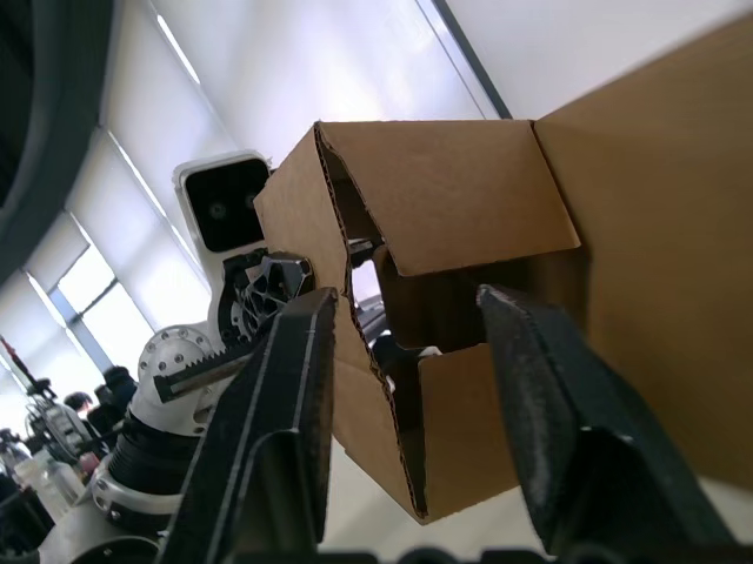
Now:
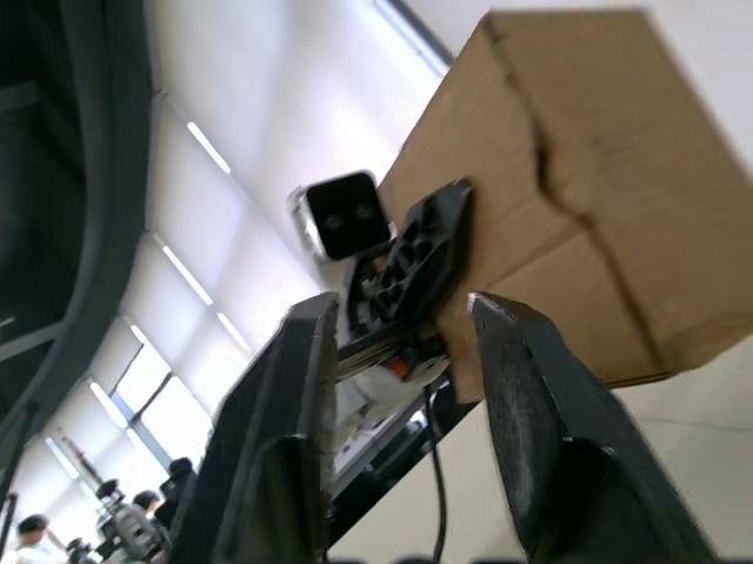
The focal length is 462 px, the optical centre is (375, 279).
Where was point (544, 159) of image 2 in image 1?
moved
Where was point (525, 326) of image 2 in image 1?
on the gripper
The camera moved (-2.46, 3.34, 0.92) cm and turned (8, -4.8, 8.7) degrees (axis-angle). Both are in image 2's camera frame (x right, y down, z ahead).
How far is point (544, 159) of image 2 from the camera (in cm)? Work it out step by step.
Match in image 1: it moved, so can't triangulate
Depth by eye ≈ 11.9 cm
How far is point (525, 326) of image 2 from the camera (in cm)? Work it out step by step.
Match in image 1: it moves with the camera, so can't triangulate
Depth by eye ≈ 7.6 cm
